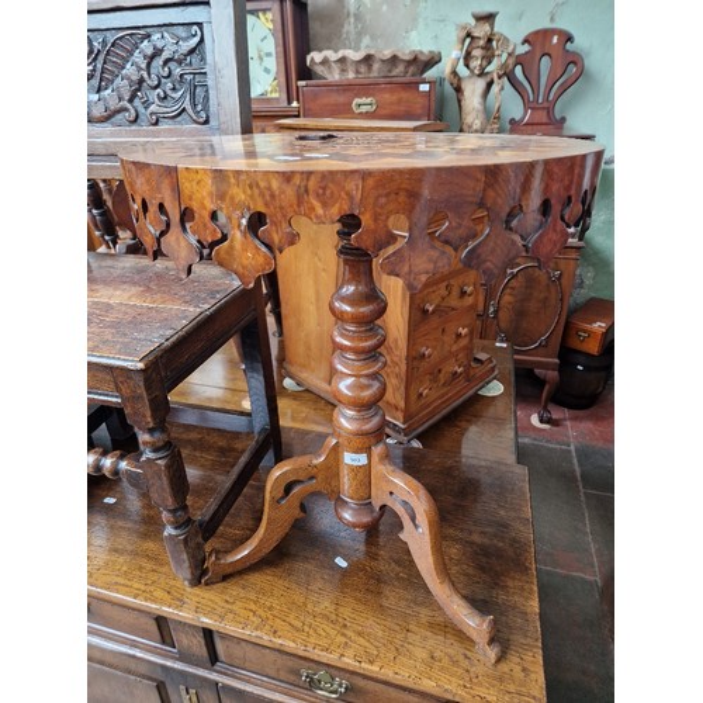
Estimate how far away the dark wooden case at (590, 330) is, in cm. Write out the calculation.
Opposite edges: (592, 297), (592, 355)
Real size: about 25.8 cm
Size in pixels = 355 - 297 = 58 px
Focal length: about 500 px
Distance from the camera = focal length * real size / size in pixels = 500 * 25.8 / 58 = 222.4 cm
